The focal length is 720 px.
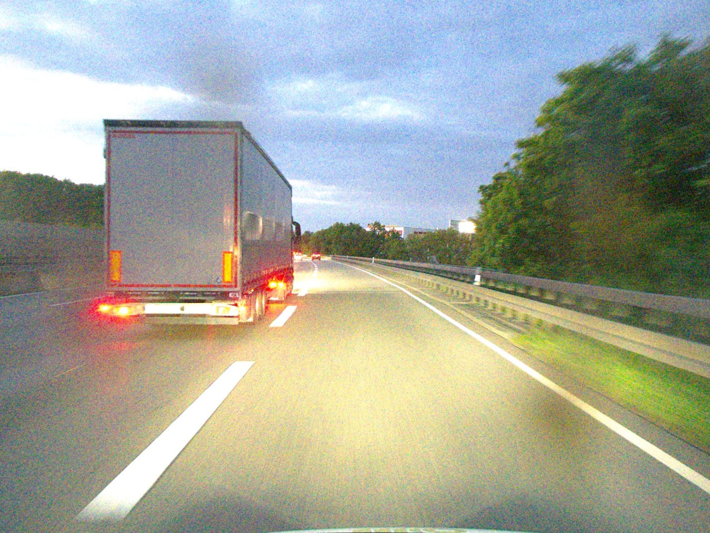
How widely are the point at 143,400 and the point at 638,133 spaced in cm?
1830

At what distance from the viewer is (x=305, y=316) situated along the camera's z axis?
18.6 meters

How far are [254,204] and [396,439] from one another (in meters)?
9.80

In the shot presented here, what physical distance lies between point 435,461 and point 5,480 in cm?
310

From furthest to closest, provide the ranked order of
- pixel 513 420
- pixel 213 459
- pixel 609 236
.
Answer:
pixel 609 236, pixel 513 420, pixel 213 459

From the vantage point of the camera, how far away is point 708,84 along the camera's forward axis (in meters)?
22.1

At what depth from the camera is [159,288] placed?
12.1 meters

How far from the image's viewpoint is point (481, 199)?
128ft

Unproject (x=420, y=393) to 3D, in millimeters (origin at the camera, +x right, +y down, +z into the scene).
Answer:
(769, 1417, 8364)

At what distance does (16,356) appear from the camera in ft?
37.3

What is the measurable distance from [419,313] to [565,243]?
15.5 meters

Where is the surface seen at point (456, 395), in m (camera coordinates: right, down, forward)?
(1.16, 1.41, 8.21)

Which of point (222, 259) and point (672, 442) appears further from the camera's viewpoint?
point (222, 259)

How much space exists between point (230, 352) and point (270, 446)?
5808 millimetres

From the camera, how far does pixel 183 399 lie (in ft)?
25.8

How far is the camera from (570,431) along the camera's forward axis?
6.51m

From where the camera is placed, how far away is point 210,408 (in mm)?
7418

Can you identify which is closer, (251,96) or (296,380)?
(296,380)

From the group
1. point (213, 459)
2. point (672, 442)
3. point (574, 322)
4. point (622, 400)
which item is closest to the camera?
point (213, 459)

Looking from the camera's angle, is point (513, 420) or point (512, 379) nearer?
point (513, 420)

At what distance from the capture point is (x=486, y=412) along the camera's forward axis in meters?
7.34

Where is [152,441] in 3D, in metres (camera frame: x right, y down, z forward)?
(-1.71, 1.41, 6.11)

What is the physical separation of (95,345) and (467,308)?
1105cm
